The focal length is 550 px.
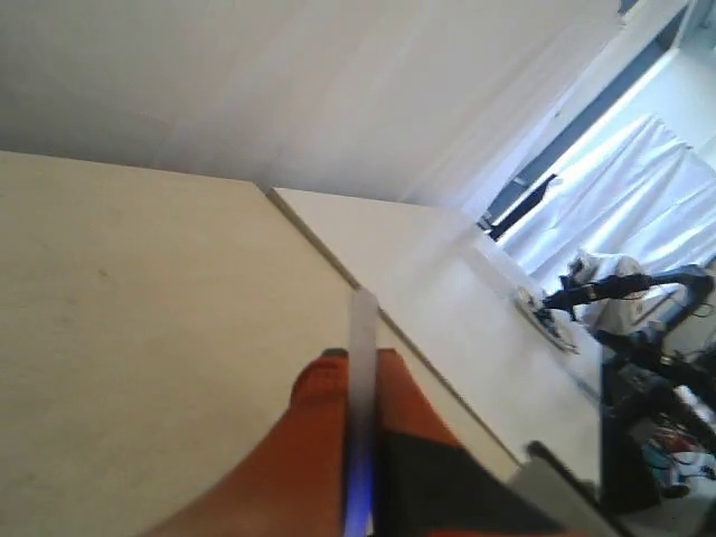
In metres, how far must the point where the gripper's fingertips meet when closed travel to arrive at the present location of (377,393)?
0.03

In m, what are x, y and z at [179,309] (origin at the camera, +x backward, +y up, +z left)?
(-0.556, -0.066, 0.178)

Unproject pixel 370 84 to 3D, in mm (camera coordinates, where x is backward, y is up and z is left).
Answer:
(-1095, 316, -29)

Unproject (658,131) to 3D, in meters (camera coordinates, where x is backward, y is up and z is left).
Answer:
(-2.774, 0.559, -1.507)

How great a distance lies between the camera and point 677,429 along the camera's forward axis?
4.024 feet

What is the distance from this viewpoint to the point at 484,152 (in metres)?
1.82

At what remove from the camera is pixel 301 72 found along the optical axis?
93.3cm

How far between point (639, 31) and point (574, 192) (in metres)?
0.85

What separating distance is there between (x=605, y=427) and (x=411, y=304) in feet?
2.04

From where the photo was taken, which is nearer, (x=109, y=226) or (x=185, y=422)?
(x=185, y=422)

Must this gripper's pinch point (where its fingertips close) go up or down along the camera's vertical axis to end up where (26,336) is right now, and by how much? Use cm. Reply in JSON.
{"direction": "down", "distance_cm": 3.7}

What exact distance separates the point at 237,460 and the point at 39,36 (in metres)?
0.51

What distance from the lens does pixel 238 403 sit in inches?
20.15

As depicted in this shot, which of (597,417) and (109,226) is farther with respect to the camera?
(597,417)

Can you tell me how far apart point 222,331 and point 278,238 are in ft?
0.96

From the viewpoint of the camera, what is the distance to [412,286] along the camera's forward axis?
1.07 m

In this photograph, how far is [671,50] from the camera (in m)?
3.36

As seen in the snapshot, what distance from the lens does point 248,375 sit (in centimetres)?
55.1

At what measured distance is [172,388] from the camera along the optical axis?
18.52 inches

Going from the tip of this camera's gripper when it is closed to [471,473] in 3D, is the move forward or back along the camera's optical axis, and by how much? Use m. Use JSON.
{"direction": "back", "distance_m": 0.047}

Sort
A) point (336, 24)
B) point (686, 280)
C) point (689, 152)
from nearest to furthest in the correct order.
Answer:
point (336, 24) < point (686, 280) < point (689, 152)

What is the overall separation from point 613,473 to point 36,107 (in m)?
1.25

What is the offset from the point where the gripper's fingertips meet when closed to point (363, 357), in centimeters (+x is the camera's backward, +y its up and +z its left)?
(1.2, 1.0, 0.0)

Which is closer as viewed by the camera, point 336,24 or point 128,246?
point 128,246

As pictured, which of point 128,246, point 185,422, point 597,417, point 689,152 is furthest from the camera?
point 689,152

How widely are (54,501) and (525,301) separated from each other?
150.2 centimetres

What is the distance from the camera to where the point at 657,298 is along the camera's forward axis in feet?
7.91
